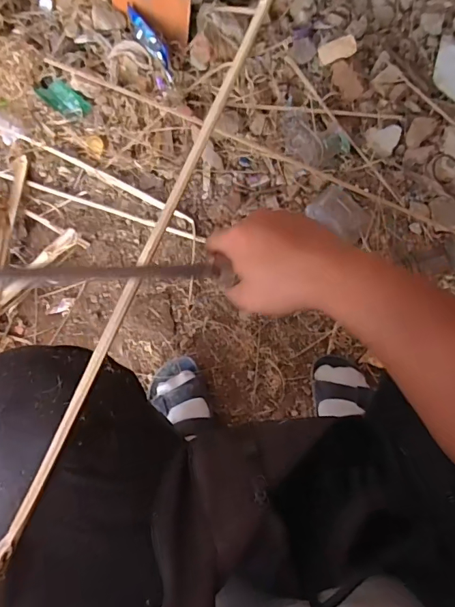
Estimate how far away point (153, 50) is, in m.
0.877
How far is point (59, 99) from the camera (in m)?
0.896
